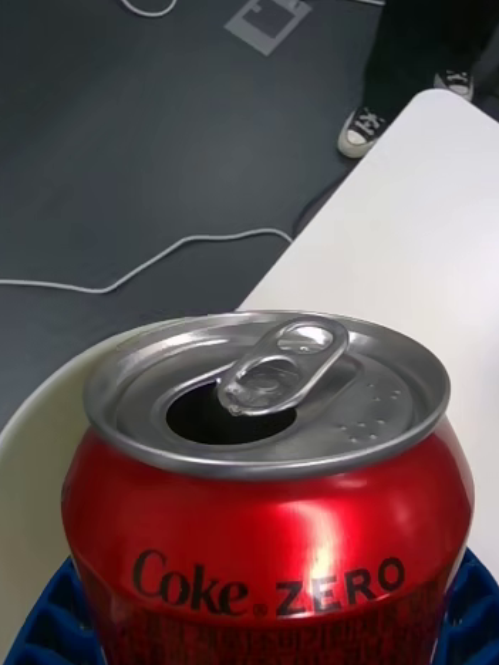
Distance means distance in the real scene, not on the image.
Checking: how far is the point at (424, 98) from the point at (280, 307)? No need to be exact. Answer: 0.3 m.
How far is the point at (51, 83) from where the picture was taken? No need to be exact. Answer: 1.5 m.
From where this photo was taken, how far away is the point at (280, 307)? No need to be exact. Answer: 0.5 m.
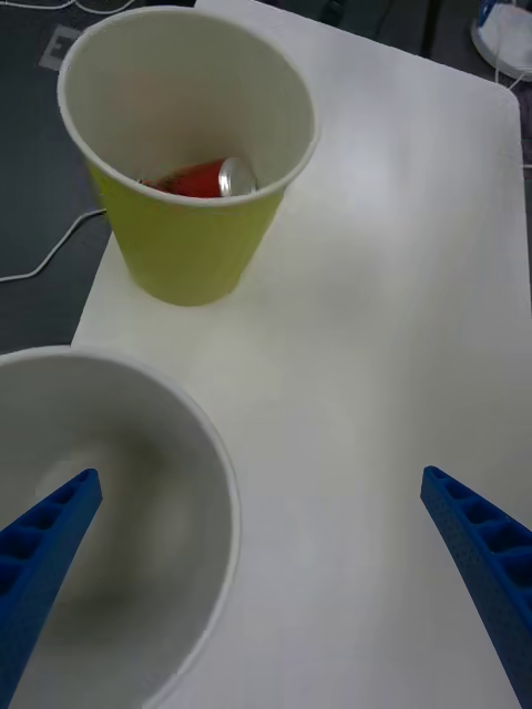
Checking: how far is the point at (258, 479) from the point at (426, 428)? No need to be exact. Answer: 0.2 m.
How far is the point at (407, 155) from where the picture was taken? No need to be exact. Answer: 0.7 m.
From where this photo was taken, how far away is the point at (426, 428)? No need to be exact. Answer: 0.6 m.
